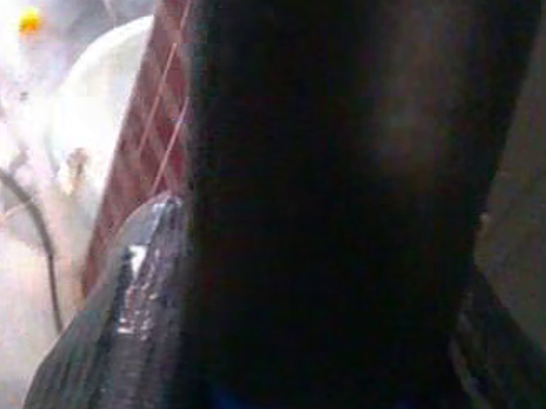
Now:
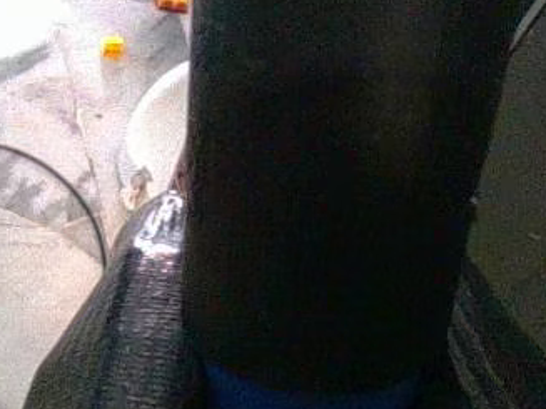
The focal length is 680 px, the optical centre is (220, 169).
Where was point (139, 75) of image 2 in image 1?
[61, 48]
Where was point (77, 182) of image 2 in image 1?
[10, 169]
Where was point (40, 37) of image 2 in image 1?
out of view
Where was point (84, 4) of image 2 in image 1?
out of view
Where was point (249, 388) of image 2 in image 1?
on the gripper
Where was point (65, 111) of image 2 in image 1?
out of view
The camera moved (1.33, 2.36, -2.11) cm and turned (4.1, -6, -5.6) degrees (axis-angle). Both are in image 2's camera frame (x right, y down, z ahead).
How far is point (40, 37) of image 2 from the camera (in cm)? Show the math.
In image 1: out of view, so can't triangulate
Depth by eye ≈ 118.9 cm
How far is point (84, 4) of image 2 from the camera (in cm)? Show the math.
In image 1: out of view, so can't triangulate
Depth by eye ≈ 129.9 cm
